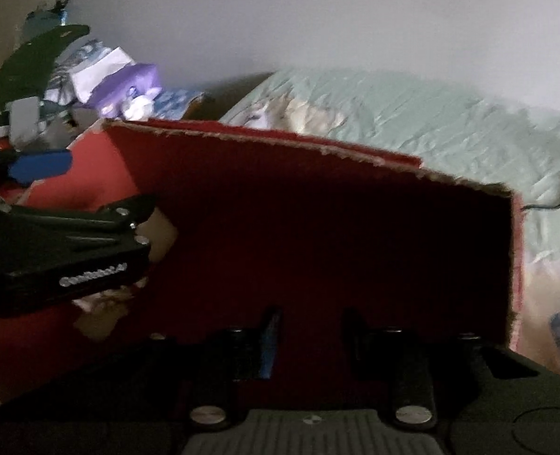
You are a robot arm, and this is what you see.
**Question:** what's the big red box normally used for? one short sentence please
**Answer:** it's normally used for storing or carrying things.

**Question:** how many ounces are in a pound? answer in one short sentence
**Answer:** there are 16 ounces in a pound.

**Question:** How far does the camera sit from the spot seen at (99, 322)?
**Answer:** About 23.5 cm.

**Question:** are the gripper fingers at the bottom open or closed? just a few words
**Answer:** they're open

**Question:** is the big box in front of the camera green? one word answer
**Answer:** no

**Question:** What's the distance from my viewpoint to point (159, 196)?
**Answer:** About 28.6 cm.

